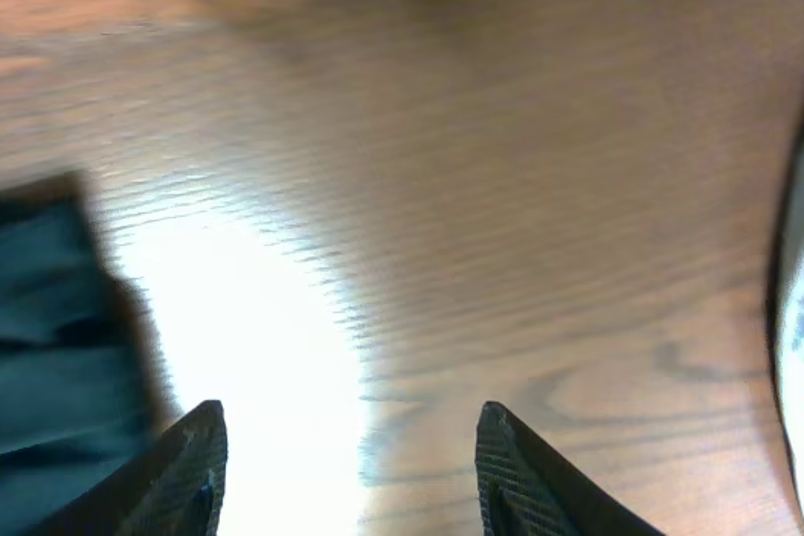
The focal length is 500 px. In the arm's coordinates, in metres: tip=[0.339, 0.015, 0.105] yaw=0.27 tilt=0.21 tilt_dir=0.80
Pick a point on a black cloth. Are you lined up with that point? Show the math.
Black cloth: at (9, 413)
Going straight down, the gripper lands at: (302, 253)
Error right in the image ~ -0.127 m
Error up in the image ~ -0.065 m
Image right, in the arm's axes = (cos(yaw), sin(yaw)) = (cos(0.27), sin(0.27)) = (0.964, 0.267)
Image up, in the arm's axes = (-sin(yaw), cos(yaw)) = (-0.267, 0.964)
Move = error right * image right + error up * image up = -0.127 * (0.964, 0.267) + (-0.065) * (-0.267, 0.964) = (-0.105, -0.097) m
Target = tip + move = (0.339, 0.015) + (-0.105, -0.097) = (0.234, -0.082) m
Length of the move = sqrt((-0.105)**2 + (-0.097)**2) = 0.143 m
Lined up (within 0.02 m)? 0.143 >= 0.02, so no
